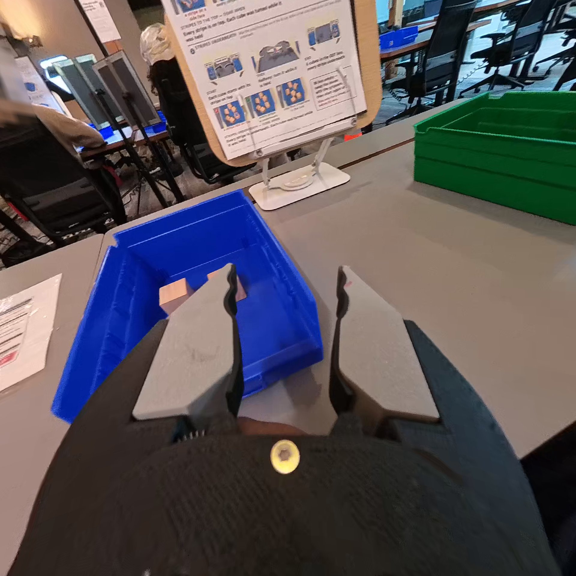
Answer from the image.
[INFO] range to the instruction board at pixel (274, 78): 16 inches
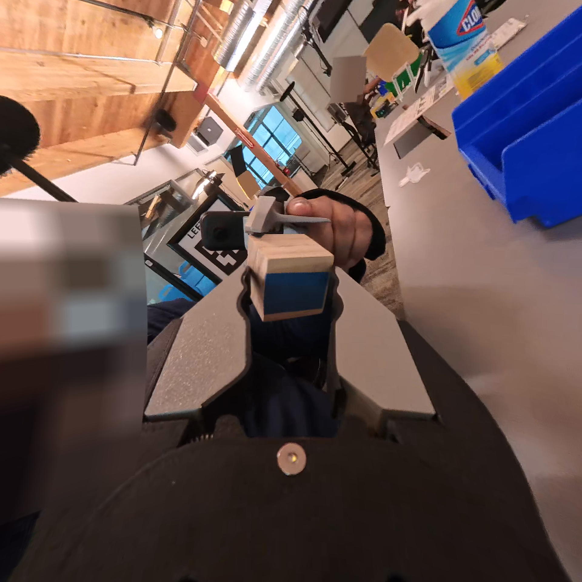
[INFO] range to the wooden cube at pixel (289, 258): 5 inches
